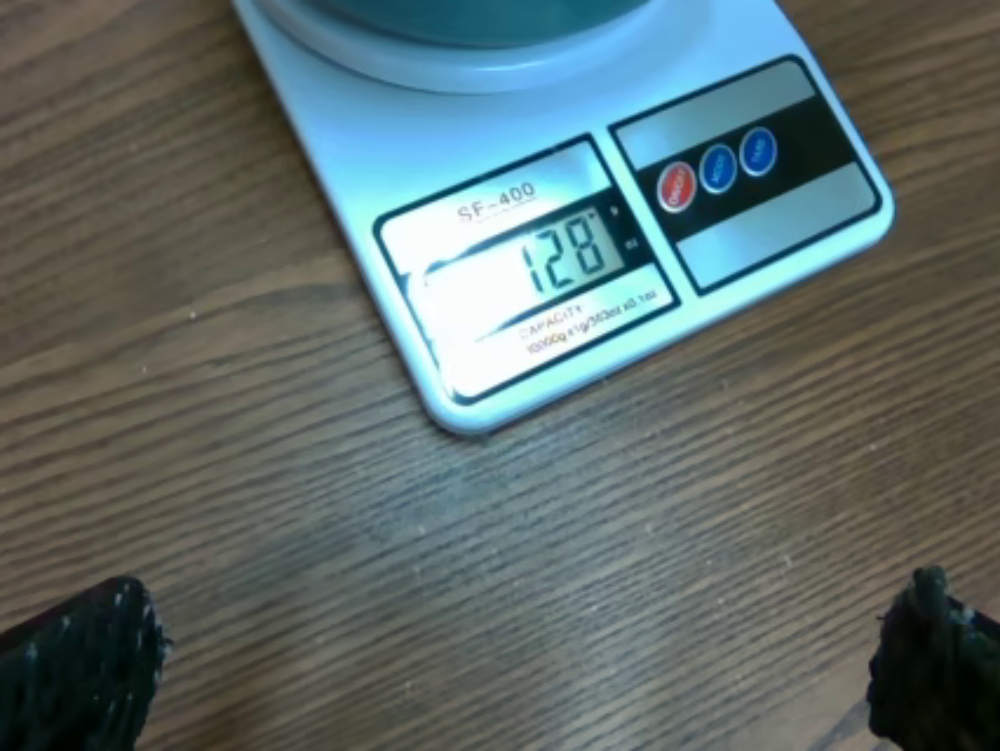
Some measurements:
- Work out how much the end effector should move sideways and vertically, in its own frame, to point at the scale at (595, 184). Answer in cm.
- Right: 1.8 cm; up: 2.1 cm.
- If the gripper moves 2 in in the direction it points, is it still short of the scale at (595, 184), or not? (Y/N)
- Y.
